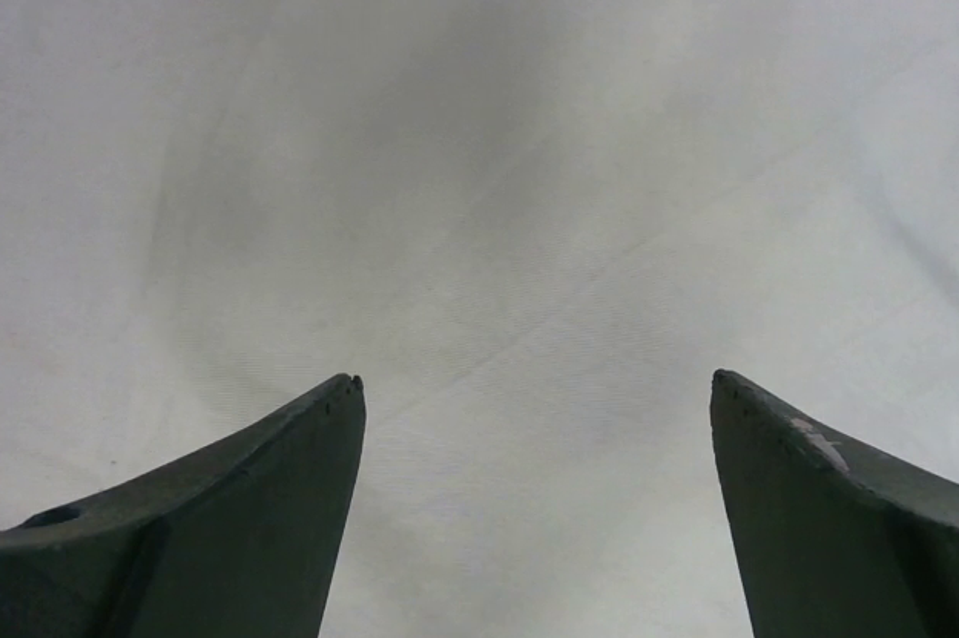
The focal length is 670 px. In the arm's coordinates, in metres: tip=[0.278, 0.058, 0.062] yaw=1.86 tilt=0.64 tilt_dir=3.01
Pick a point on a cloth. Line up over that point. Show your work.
Cloth: pixel (525, 177)
Going straight down, the gripper lands at: (481, 314)
Error right in the image ≈ 0.014 m
Error up in the image ≈ 0.041 m
Image right, in the arm's axes = (cos(yaw), sin(yaw)) = (cos(1.86), sin(1.86)) = (-0.285, 0.958)
Image up, in the arm's axes = (-sin(yaw), cos(yaw)) = (-0.958, -0.285)
Move = error right × image right + error up × image up = 0.014 × (-0.285, 0.958) + 0.041 × (-0.958, -0.285) = (-0.043, 0.002) m
New position = tip + move = (0.278, 0.058) + (-0.043, 0.002) = (0.235, 0.060) m
Distance to move = √((-0.043)² + 0.002²) = 0.043 m
Already lined up (within 0.02 m)? 0.043 ≥ 0.02, so no
